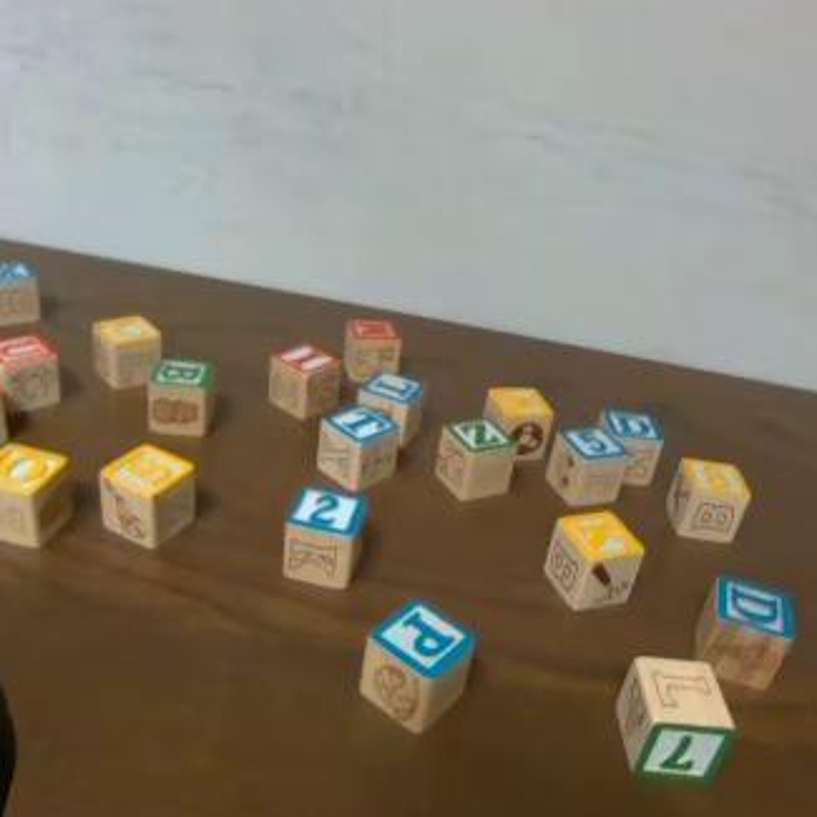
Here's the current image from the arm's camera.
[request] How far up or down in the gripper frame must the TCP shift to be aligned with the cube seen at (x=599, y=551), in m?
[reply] 0.122 down
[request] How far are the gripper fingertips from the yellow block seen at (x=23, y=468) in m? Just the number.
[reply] 0.305
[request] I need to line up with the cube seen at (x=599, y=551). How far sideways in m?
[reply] 0.080 right
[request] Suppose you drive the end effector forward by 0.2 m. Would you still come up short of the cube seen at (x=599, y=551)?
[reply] Yes
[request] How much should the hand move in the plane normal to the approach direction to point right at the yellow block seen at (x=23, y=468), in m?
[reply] 0.170 left, 0.083 down
